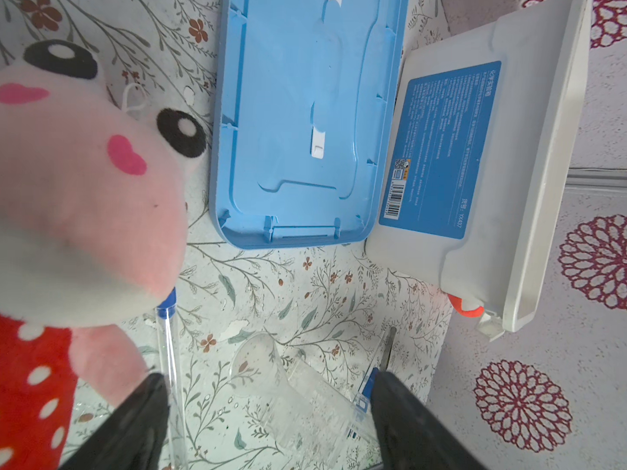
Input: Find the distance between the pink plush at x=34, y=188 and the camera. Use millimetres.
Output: 95 mm.
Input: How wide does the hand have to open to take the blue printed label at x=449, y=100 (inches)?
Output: 3.9 in.
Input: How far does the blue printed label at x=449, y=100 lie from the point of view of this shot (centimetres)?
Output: 33.7 cm.
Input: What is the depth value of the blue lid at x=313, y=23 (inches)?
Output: 10.6 in.
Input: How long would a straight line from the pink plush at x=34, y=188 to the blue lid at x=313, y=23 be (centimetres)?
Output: 26.6 cm.
